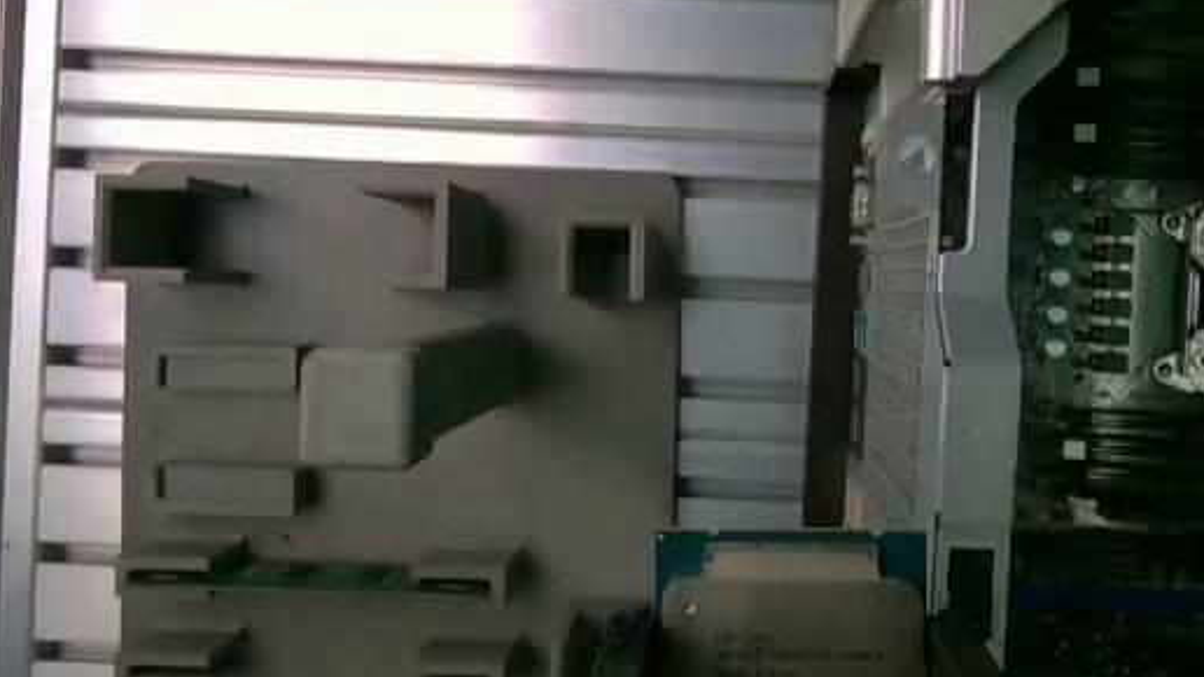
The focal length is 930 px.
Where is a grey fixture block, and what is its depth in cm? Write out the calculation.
Pixel: (159, 236)
Opposite edges: (97, 227), (218, 230)
Span in the image = √((218 − 97)² + (230 − 227)²) = 121 px
True span ≈ 4.5 cm
Distance from the camera = focal length × true span ÷ span in the image = 930 × 4.5 ÷ 121 = 34.6 cm
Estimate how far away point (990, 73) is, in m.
0.208
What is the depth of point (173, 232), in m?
0.354
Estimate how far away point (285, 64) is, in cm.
36.6
